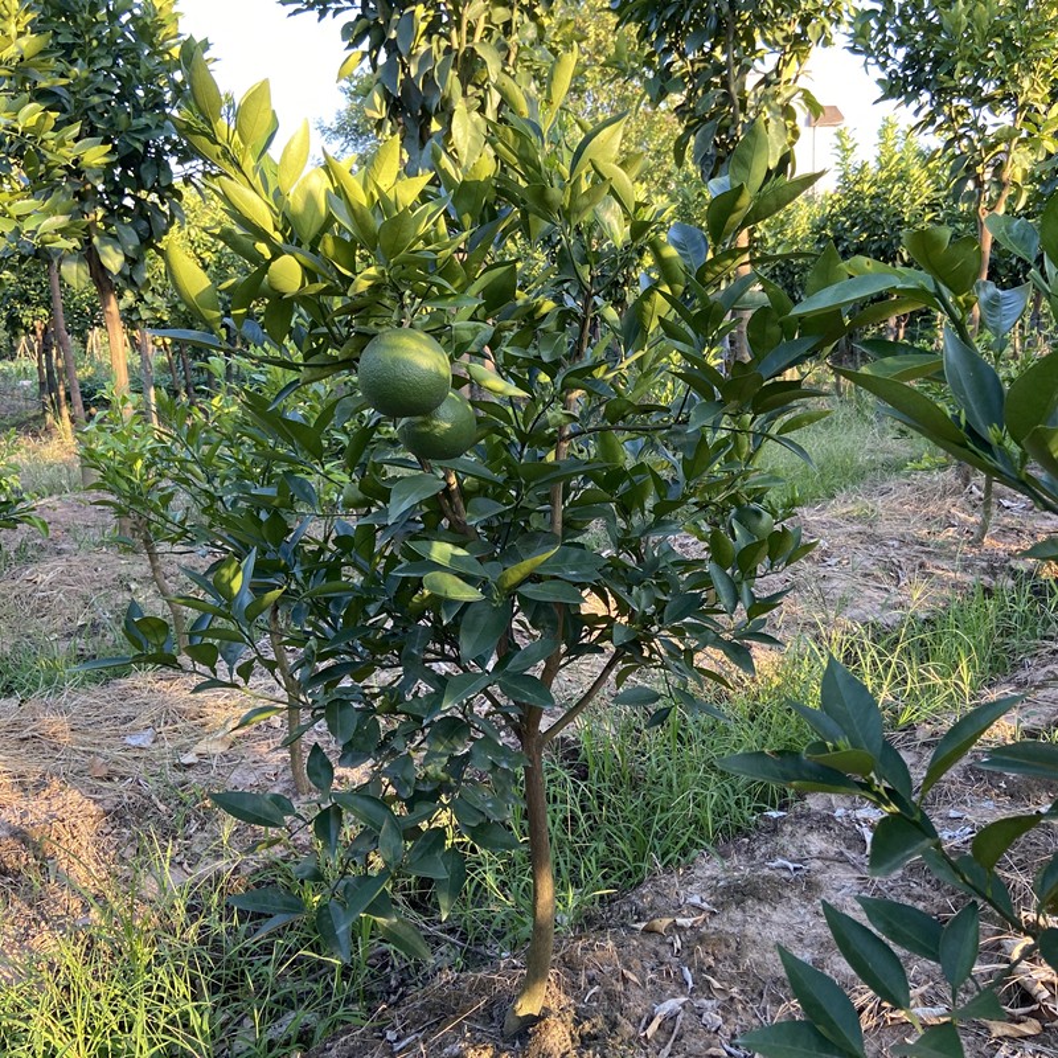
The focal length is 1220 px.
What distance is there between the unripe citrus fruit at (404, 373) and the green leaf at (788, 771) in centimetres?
36.0 cm
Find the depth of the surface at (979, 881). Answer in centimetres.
75.2 cm
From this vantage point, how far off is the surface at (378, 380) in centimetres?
81.7 cm
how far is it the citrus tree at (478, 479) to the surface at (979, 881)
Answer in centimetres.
50.5 cm
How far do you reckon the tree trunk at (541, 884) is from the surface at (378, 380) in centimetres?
61.2 cm
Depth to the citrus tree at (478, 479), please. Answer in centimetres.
104.1 cm
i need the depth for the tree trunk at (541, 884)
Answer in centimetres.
121.2 cm
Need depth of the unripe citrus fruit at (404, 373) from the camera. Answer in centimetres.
81.8 cm
